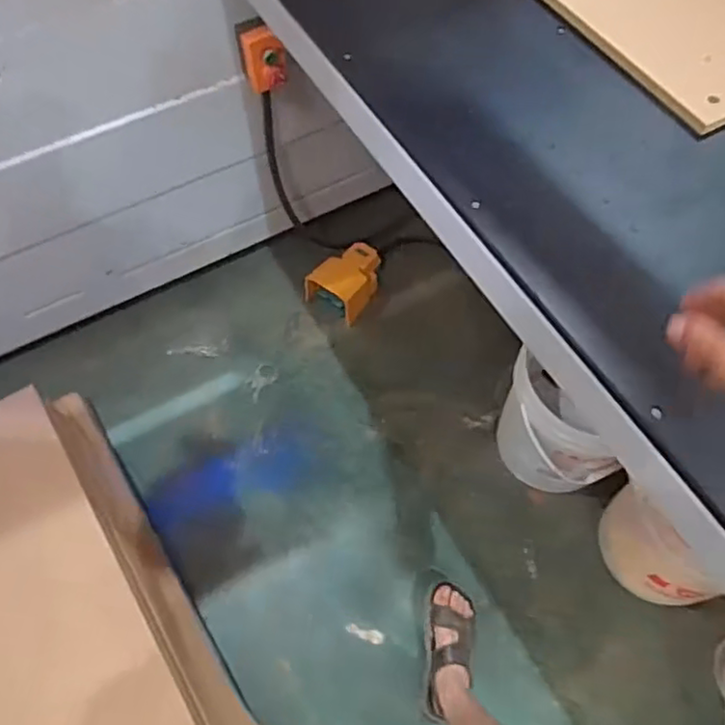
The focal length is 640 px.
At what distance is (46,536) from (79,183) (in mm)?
738

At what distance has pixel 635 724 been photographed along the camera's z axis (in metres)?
1.216

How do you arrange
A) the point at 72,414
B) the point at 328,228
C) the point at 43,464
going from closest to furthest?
the point at 43,464 < the point at 72,414 < the point at 328,228

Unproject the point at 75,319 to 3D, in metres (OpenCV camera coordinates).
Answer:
(-0.730, -0.109, 1.606)

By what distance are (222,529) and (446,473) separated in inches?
21.43

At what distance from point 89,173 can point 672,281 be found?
1141 millimetres

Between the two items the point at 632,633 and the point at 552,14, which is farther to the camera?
the point at 632,633

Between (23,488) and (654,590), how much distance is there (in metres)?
1.167

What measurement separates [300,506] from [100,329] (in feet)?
2.313

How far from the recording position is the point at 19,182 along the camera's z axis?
1.254m

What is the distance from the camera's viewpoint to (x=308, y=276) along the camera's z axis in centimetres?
165.1

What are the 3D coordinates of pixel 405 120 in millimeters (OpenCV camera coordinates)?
(53, -300, 796)

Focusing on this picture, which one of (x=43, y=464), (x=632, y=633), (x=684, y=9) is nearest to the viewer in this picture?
(x=684, y=9)

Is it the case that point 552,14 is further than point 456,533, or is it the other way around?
point 456,533

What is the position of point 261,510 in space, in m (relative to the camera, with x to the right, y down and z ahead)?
(-0.233, 0.342, 1.461)

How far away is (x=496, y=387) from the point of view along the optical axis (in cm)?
152.6

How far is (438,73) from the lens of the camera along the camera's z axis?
82.4 cm

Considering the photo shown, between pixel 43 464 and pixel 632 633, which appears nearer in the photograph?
pixel 43 464

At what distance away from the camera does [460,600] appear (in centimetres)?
125.4

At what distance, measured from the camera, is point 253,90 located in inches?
50.68

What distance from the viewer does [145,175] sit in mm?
1404

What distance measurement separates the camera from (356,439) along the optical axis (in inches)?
59.01

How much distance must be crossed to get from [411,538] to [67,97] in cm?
111.3
